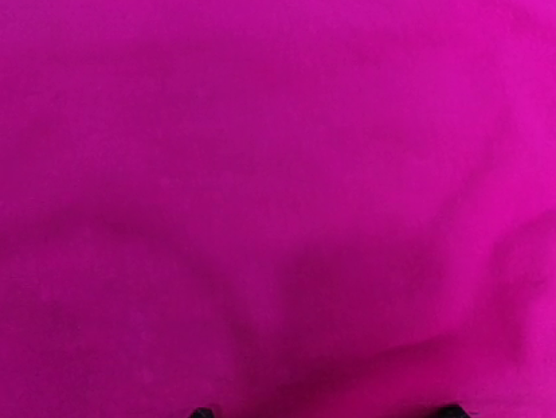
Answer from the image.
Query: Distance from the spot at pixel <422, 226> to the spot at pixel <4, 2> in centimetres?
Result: 14.0 centimeters.
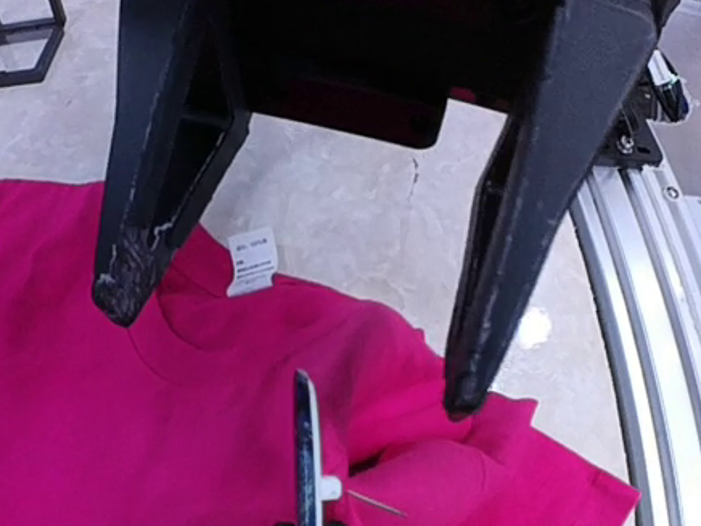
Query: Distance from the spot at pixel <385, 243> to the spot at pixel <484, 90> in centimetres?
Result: 19.2 centimeters.
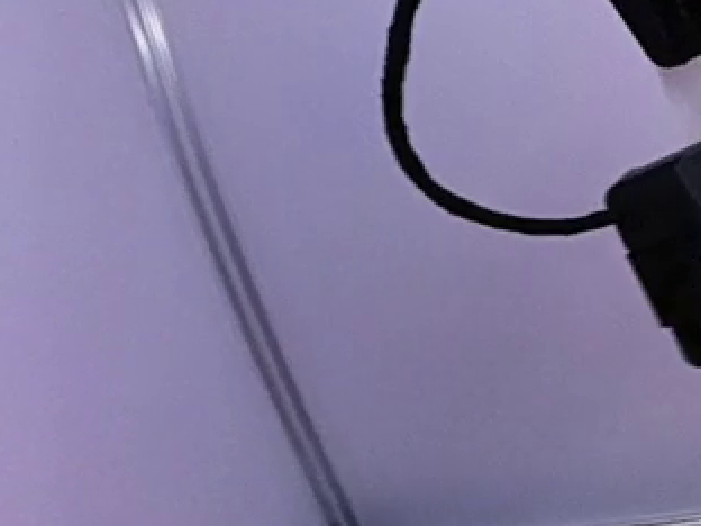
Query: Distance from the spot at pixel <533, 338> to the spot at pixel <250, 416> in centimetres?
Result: 31.5 centimeters.
